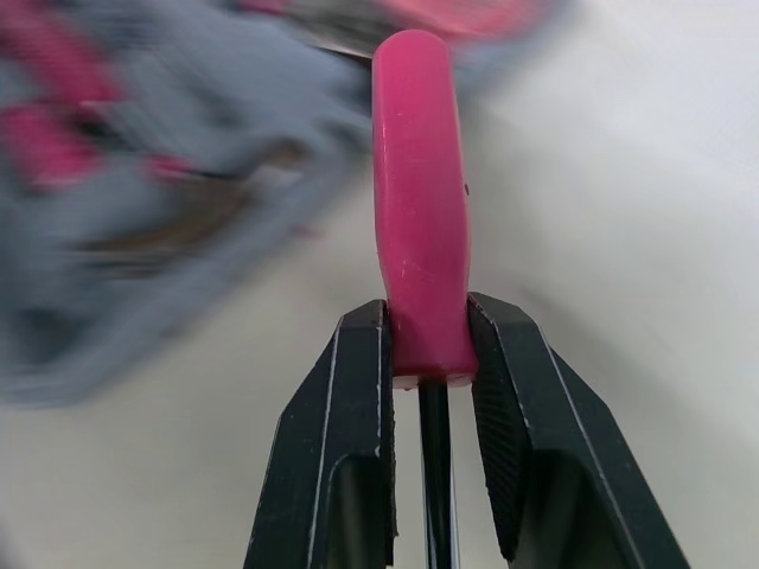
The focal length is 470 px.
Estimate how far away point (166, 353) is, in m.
0.136
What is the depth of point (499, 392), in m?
0.068
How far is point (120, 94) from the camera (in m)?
0.171
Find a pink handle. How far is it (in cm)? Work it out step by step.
Pixel: (420, 192)
Edge pixels: (374, 206), (464, 201)
Size in pixels = sqrt((464 - 374)**2 + (206 - 201)**2) = 90 px
True size ~ 1.9 cm
Distance from the camera = focal length * true size / size in pixels = 470 * 1.9 / 90 = 9.9 cm
